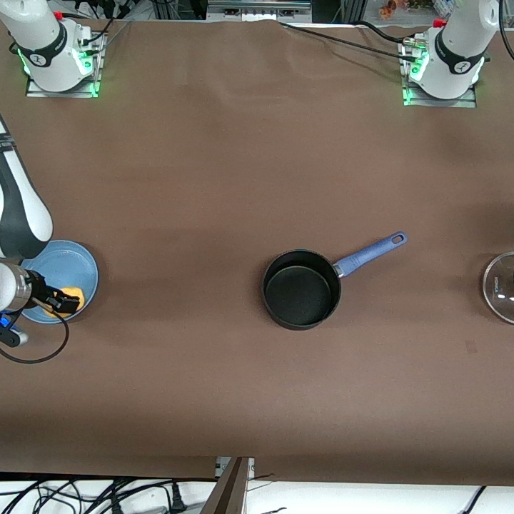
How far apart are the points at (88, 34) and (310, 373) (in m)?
1.085
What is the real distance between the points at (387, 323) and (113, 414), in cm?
63.4
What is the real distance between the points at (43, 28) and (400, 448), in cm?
123.9
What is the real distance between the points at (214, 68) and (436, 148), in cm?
62.8
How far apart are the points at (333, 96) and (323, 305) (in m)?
0.577
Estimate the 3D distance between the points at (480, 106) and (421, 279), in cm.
52.7
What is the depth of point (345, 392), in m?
1.008
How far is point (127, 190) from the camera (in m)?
1.167
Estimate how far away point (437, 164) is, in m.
1.185
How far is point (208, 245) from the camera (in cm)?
112.1
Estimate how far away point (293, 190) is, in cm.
116.4
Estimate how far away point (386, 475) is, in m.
0.958
